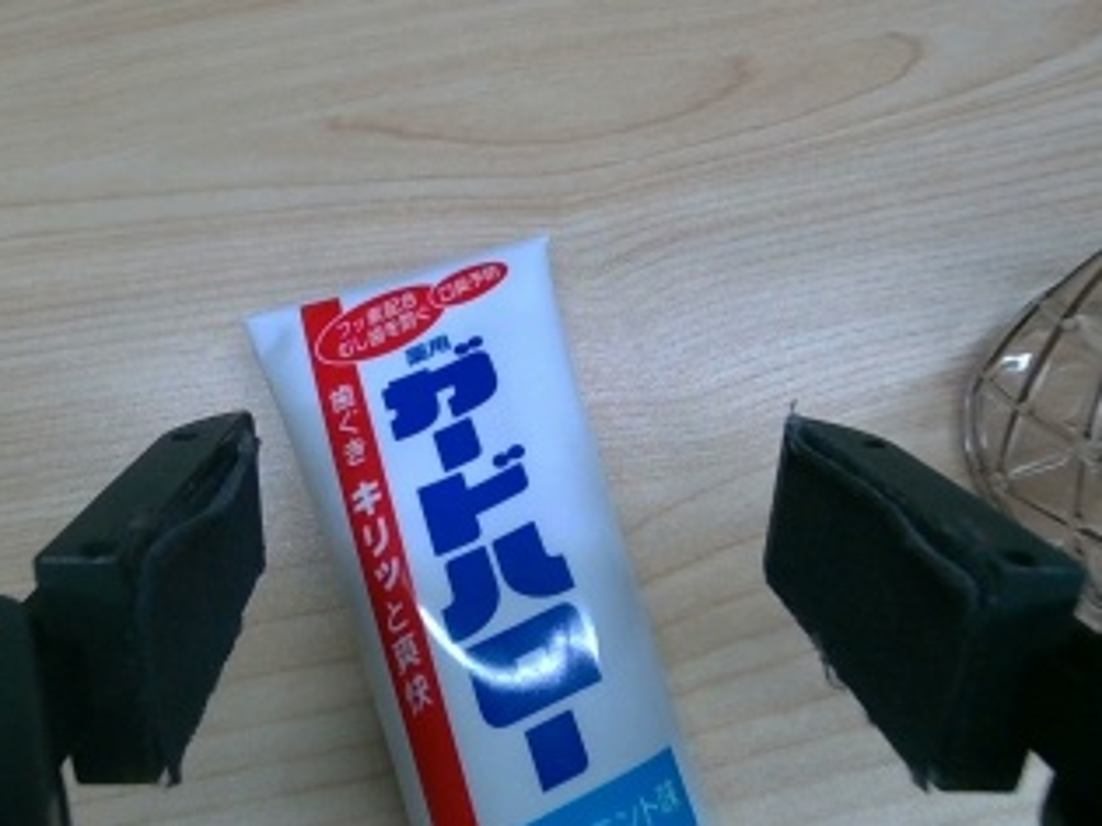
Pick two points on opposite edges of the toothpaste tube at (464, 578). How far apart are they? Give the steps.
Real span: about 4.3 cm
Endpoints: (356, 609), (622, 535)
Span in pixels = sqrt((622 - 356)^2 + (609 - 535)^2) = 276 px
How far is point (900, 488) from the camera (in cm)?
7.8
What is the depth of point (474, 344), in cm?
13.4
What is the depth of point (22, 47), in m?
0.18
